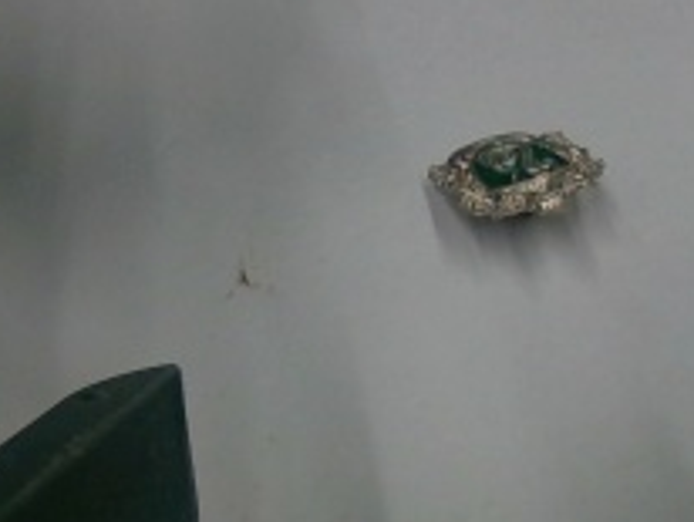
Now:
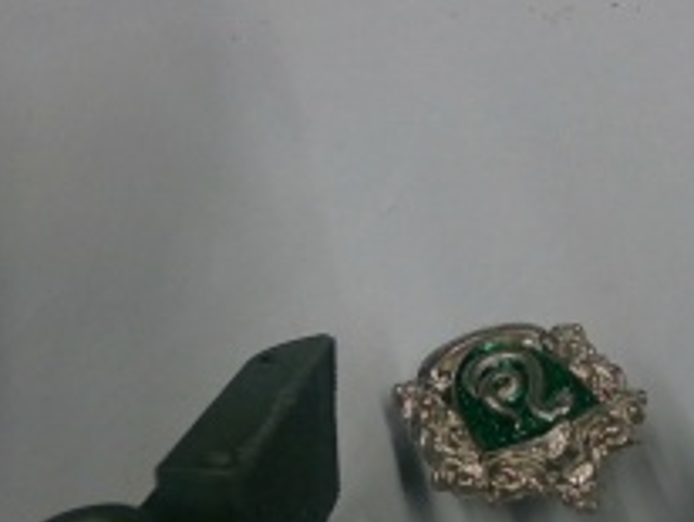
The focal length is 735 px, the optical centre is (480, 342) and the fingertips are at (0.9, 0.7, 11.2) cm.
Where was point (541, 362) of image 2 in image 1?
[533, 148]
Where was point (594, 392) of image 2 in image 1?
[568, 161]
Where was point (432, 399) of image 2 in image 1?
[457, 170]
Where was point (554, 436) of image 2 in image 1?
[538, 179]
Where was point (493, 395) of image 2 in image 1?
[499, 164]
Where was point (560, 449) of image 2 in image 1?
[543, 186]
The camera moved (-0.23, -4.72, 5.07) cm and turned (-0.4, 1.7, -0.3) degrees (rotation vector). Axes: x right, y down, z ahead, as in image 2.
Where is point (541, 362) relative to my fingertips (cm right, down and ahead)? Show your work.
Match in image 1: (533, 148)
Lens distortion: small
With the camera's turn undone = (533, 148) rotated by (0.4, -1.7, 0.3) degrees = (512, 143)
Shift in y = 143 − 362 = -219 px
Pixels from centre = 143 − 342 = -199 px
Depth = (focal length × move down − pixels from centre × move ahead) ÷ shift = (735 × (-4.72) − (-199) × 5.07) ÷ (-219) = (-3469.2 − (-1008.93)) ÷ (-219) = -2460.27 ÷ (-219) = 11.2 cm
Right of the camera = (x − centre x) × depth ÷ focal length = (541 − 480) × 11.2 ÷ 735 = 0.9 cm
Down from the camera = (y − centre y) × depth ÷ focal length = (362 − 342) × 11.2 ÷ 735 = 0.3 cm
From the fingertips = (right, down, depth) − fingertips = (0.9, 0.3, 11.2) − (0.9, 0.7, 11.2) = (0.0, -0.4, 0.0) cm
Between the fingers? yes
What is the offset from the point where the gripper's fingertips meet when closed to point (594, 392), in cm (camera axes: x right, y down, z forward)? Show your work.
Match in image 1: (568, 161)
Lens distortion: small
With the camera's turn undone = (568, 161) rotated by (0.4, -1.7, 0.3) degrees = (547, 157)
Shift in y = 157 − 392 = -235 px
Pixels from centre = 157 − 342 = -185 px
Depth = (focal length × move down − pixels from centre × move ahead) ÷ shift = (735 × (-4.72) − (-185) × 5.07) ÷ (-235) = (-3469.2 − (-937.95)) ÷ (-235) = -2531.25 ÷ (-235) = 10.8 cm
Right of the camera = (x − centre x) × depth ÷ focal length = (594 − 480) × 10.8 ÷ 735 = 1.7 cm
Down from the camera = (y − centre y) × depth ÷ focal length = (392 − 342) × 10.8 ÷ 735 = 0.7 cm
From the fingertips = (right, down, depth) − fingertips = (1.7, 0.7, 10.8) − (0.9, 0.7, 11.2) = (0.8, 0.0, -0.4) cm
Between the fingers? yes
